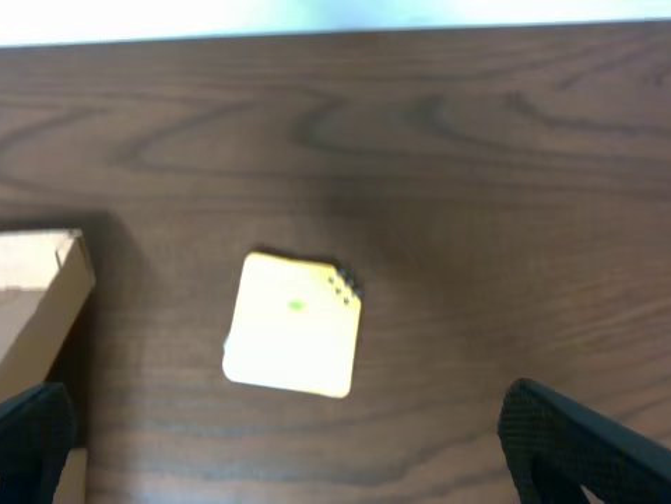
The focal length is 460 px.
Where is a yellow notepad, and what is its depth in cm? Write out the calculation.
Position in the image: (297, 310)
Opposite edges: (284, 388), (304, 260)
Apparent size = sqrt((304 - 284)**2 + (388 - 260)**2) = 130 px
Physical size ~ 8.3 cm
Depth = focal length * physical size / apparent size = 460 * 8.3 / 130 = 29.4 cm
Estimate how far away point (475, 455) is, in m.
0.282
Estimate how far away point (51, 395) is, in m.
0.090
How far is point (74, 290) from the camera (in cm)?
28.7
